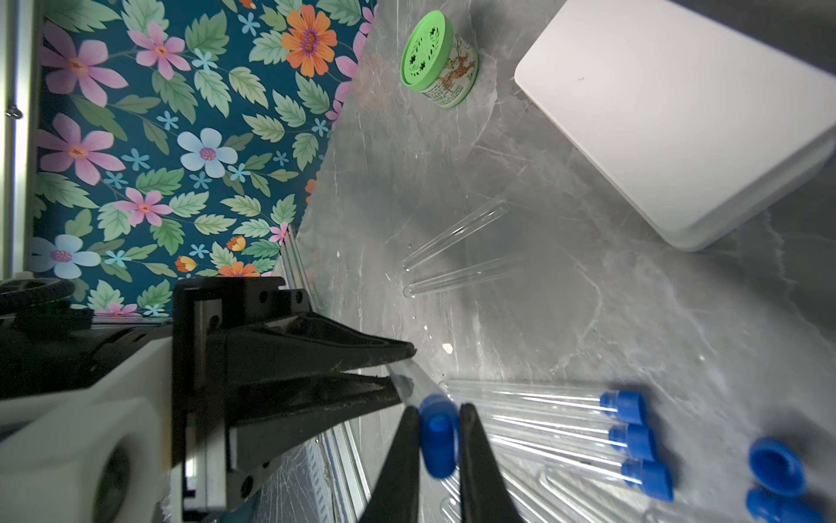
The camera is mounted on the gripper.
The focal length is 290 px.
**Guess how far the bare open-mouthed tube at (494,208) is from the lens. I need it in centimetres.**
25.9

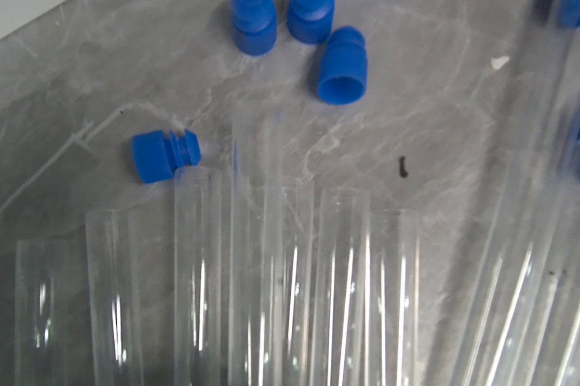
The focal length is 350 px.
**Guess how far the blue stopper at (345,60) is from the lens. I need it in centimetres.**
10.8

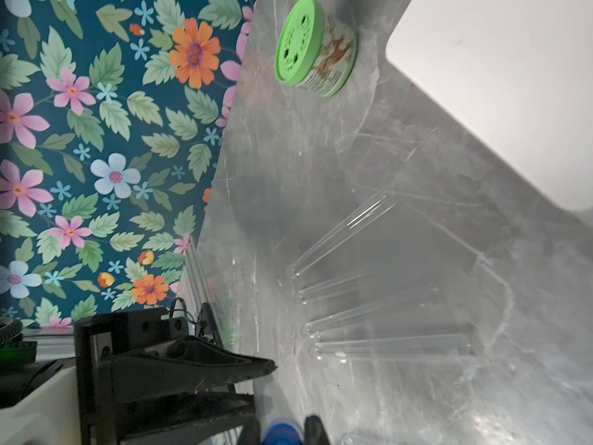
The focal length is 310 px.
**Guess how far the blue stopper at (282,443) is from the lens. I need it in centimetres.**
8.4

